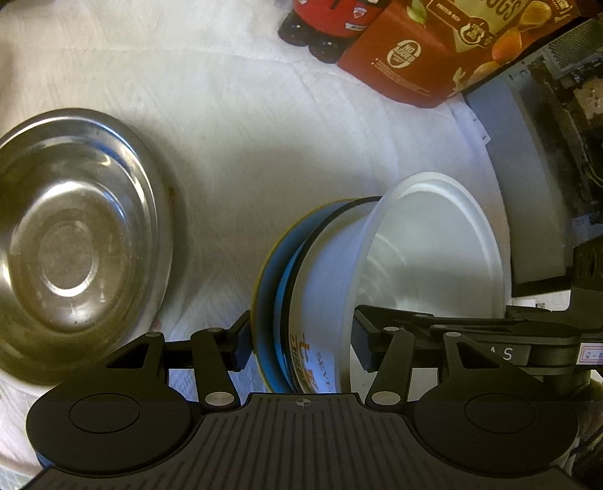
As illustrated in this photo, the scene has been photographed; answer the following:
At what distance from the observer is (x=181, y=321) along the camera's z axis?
0.18 metres

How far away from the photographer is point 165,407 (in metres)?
0.05

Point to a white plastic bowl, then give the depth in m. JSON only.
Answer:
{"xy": [433, 248], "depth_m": 0.176}

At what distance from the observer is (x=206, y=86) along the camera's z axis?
0.23 m

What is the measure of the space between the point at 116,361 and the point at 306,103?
28.0 cm

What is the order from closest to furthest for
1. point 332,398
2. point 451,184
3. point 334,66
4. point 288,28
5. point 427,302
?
point 332,398 → point 451,184 → point 427,302 → point 288,28 → point 334,66

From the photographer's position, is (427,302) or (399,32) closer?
(427,302)

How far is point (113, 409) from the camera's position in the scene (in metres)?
0.05

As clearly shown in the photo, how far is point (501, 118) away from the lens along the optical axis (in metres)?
0.33

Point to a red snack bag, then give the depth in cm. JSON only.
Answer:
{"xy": [433, 56], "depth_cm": 24.2}

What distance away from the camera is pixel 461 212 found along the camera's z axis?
144 millimetres

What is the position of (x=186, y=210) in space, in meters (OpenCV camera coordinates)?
(-0.090, -0.027, 0.202)

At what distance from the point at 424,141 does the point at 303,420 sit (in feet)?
1.24

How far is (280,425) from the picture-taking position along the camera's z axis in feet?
0.17

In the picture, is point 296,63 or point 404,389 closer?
point 404,389

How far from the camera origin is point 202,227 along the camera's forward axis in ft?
0.68

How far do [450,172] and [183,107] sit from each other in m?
0.34

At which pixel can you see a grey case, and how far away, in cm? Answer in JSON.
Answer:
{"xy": [528, 181], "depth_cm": 30.2}

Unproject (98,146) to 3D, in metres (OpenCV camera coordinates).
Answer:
(-0.130, -0.062, 0.134)

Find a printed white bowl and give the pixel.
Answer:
(312, 354)

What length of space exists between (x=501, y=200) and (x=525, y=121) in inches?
5.41

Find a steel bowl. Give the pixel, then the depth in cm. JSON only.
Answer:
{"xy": [71, 241], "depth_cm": 15.2}
